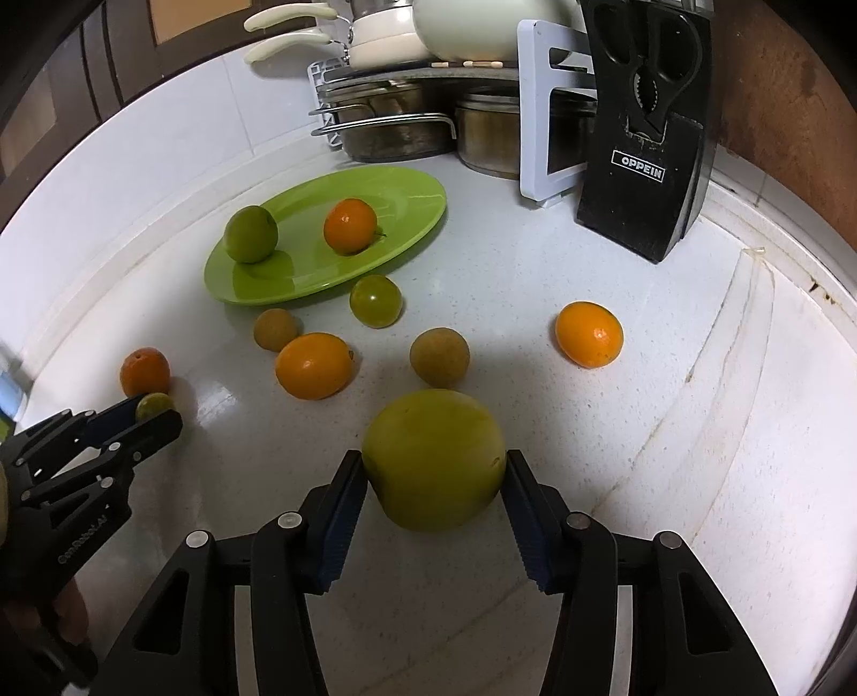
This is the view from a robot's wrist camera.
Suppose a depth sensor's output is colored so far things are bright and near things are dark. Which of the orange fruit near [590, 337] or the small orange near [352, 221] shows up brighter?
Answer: The small orange
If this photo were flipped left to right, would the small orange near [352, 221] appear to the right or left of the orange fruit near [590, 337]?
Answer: Right
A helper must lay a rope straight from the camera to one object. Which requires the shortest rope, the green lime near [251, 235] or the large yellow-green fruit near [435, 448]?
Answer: The large yellow-green fruit
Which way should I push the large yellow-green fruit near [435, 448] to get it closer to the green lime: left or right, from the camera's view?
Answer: Left
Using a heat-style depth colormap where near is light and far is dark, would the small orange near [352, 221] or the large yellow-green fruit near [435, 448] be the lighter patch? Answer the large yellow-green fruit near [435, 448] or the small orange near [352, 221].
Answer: The large yellow-green fruit
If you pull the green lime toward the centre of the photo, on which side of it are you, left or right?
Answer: Right
